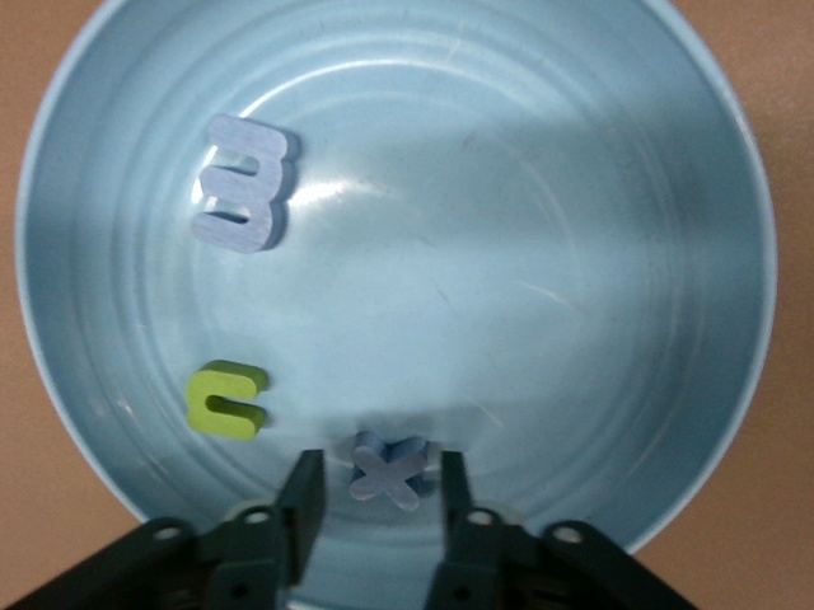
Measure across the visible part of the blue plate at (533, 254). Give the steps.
Physical size ≈ 19.7 cm
Edges: (22, 305), (773, 305)
Size in pixels = 773 - 22 = 751 px
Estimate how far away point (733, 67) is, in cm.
13.0
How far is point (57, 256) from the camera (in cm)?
13.9
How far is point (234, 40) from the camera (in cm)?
13.0
